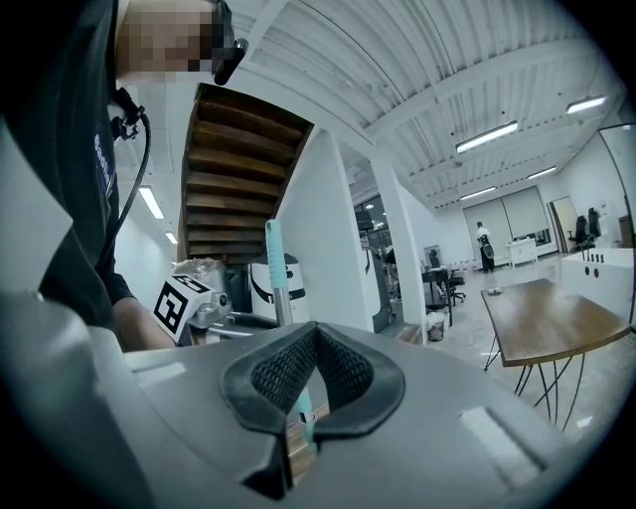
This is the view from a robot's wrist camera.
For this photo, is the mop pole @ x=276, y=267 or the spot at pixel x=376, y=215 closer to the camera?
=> mop pole @ x=276, y=267
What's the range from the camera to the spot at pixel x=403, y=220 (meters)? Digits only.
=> 1.723
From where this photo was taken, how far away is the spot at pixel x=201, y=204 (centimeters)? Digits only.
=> 149.1
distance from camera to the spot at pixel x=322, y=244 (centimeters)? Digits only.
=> 158.1
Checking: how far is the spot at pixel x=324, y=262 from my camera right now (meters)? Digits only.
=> 1.555
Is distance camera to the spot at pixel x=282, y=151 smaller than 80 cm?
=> no
